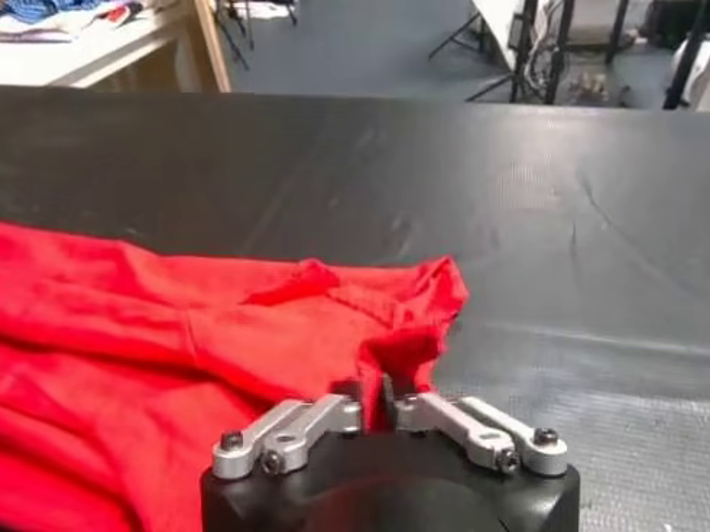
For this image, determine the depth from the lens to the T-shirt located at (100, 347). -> Approx. 11 in.
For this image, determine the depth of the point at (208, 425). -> Approx. 10 in.
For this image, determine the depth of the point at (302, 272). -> Approx. 12 in.
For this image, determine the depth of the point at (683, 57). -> Approx. 74 in.
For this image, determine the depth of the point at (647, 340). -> Approx. 11 in.
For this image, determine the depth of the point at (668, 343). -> Approx. 11 in.
